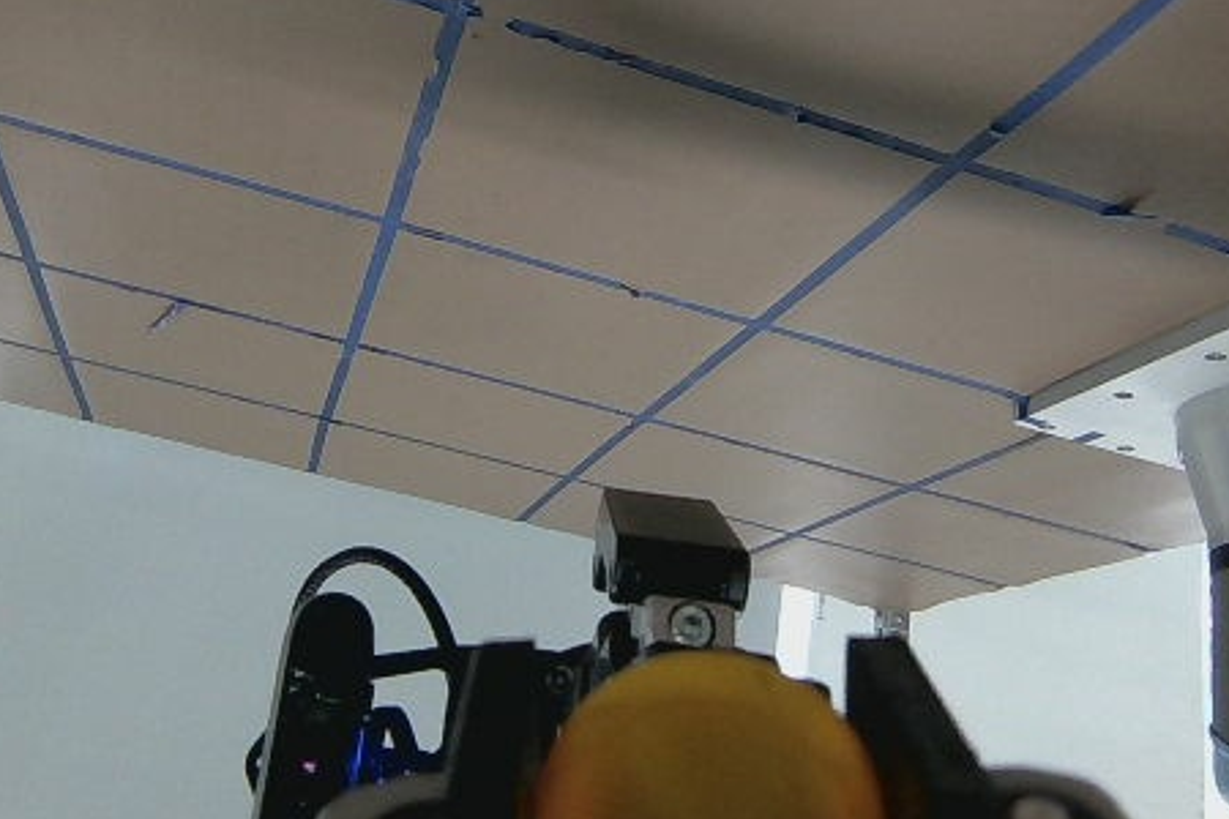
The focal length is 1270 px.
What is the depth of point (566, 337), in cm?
88.5
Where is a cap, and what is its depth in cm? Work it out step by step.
Position in the image: (708, 790)
Endpoints: (539, 780), (878, 780)
Size in pixels = 878 - 539 = 339 px
True size ≈ 3.6 cm
Depth = focal length · true size / size in pixels = 1270 · 3.6 / 339 = 13.5 cm
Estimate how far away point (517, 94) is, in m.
0.603
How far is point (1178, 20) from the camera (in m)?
0.472
